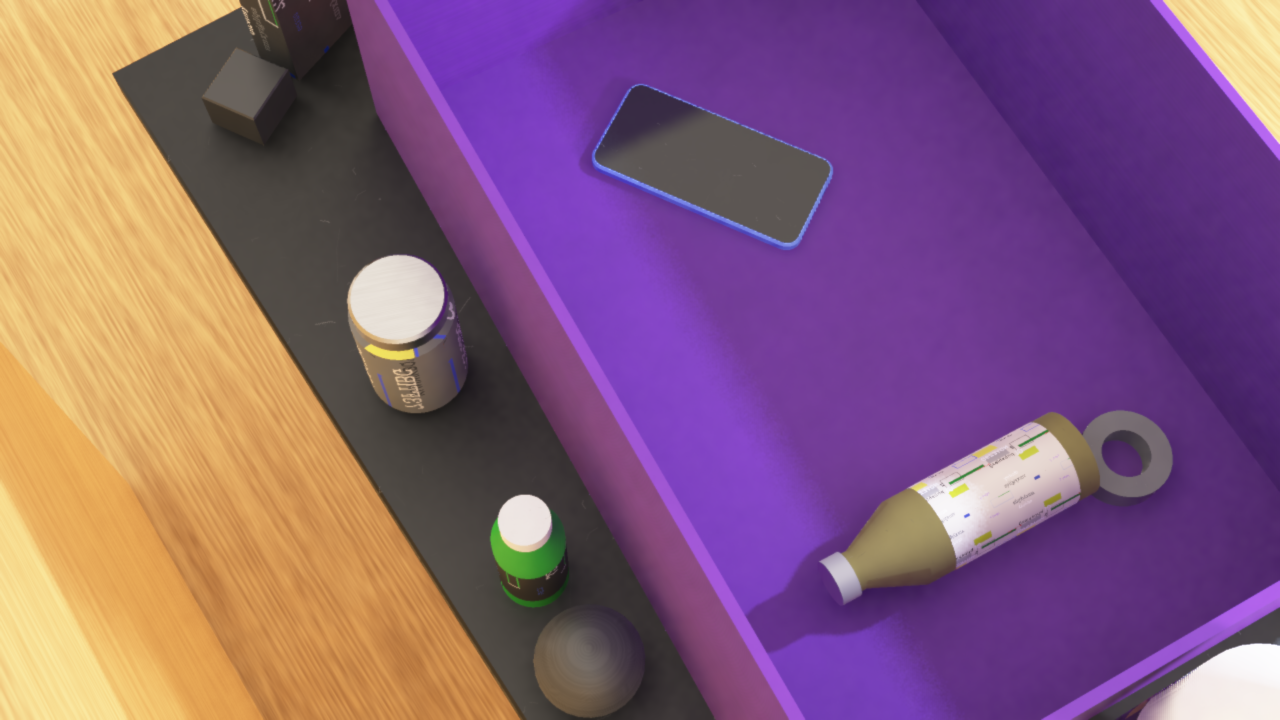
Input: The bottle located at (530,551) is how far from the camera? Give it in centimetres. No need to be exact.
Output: 89 centimeters.
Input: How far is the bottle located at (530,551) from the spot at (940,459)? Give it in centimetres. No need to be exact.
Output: 29 centimeters.
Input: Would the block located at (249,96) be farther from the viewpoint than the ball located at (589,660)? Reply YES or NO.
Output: YES.
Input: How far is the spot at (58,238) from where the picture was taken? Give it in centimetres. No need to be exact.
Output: 180 centimeters.
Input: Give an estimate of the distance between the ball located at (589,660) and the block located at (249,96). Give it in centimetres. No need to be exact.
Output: 47 centimeters.
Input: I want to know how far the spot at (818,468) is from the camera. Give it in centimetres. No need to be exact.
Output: 101 centimeters.
